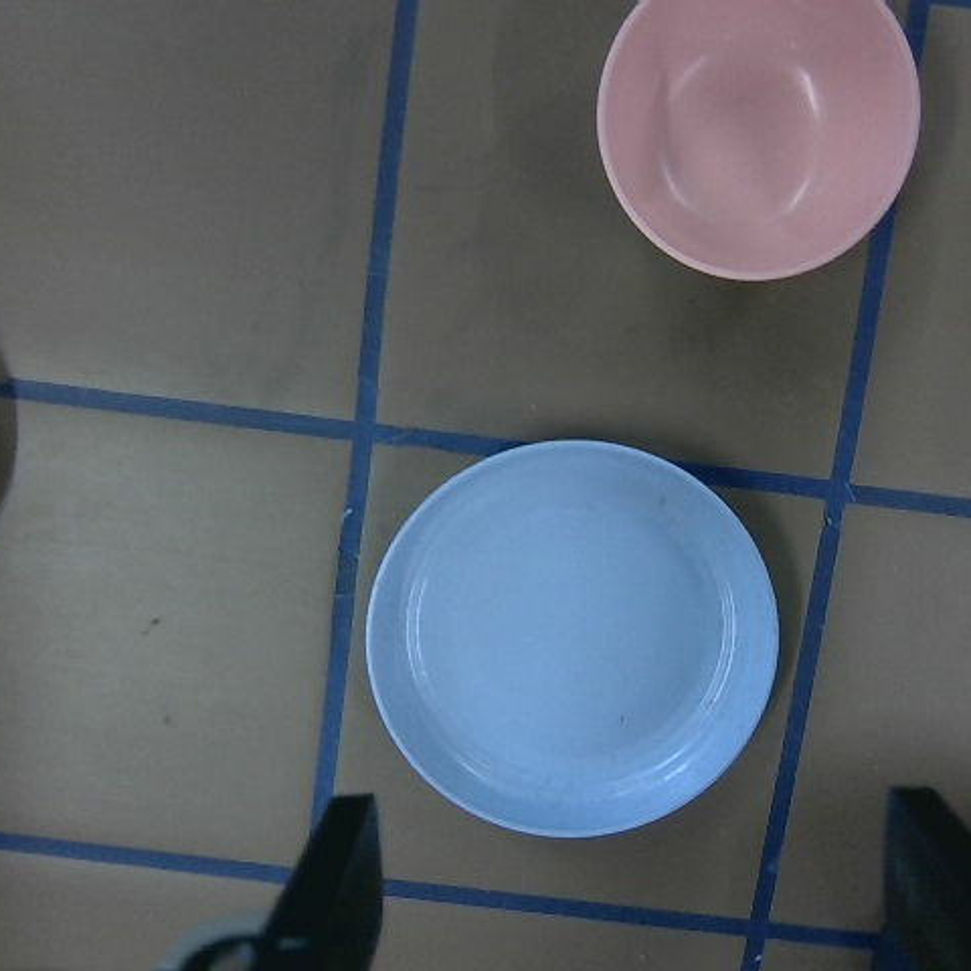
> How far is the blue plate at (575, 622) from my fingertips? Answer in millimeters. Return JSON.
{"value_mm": 320}
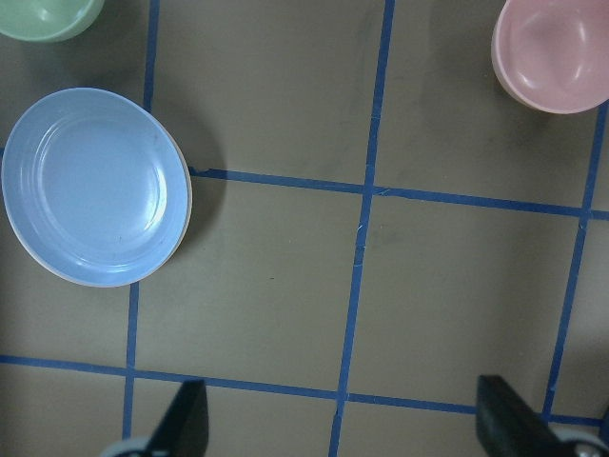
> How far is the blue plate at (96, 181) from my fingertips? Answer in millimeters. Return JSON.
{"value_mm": 414}
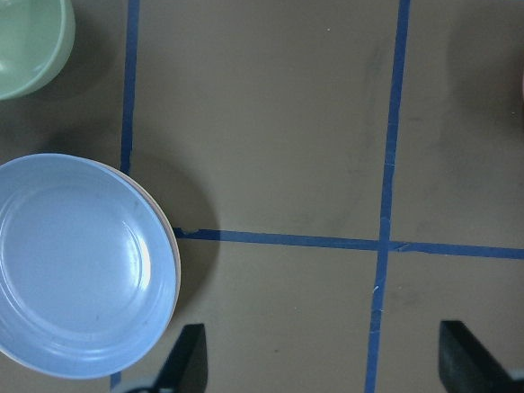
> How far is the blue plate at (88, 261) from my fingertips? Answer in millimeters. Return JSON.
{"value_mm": 305}
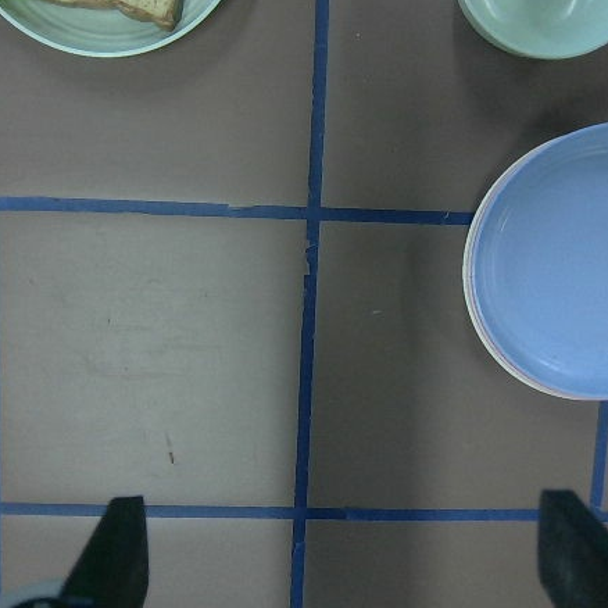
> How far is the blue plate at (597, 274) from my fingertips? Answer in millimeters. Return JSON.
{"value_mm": 406}
